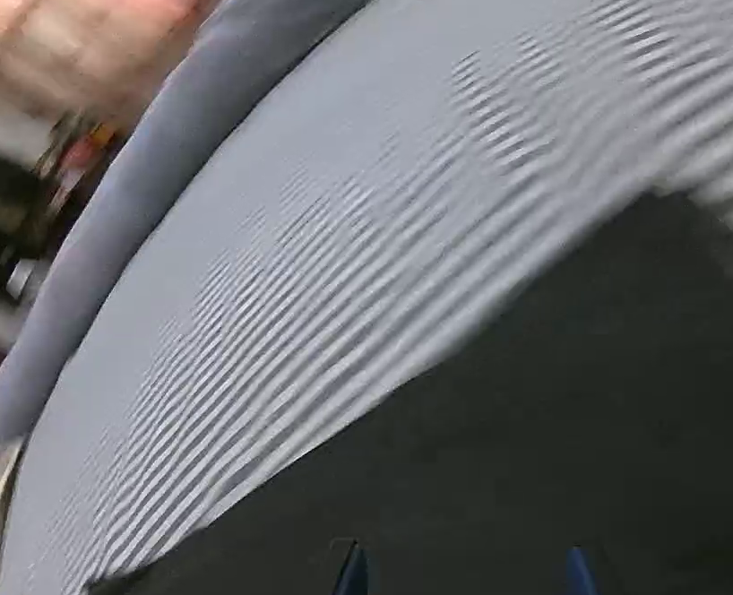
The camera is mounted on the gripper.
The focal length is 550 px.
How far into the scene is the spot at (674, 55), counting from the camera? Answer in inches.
About 9.0 inches

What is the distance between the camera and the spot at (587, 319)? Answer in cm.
About 18.3 centimetres

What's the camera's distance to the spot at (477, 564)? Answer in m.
About 0.162 metres

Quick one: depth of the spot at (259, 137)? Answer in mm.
About 745 millimetres

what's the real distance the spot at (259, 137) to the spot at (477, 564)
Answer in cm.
About 68.9 centimetres

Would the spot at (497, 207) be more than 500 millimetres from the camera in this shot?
No

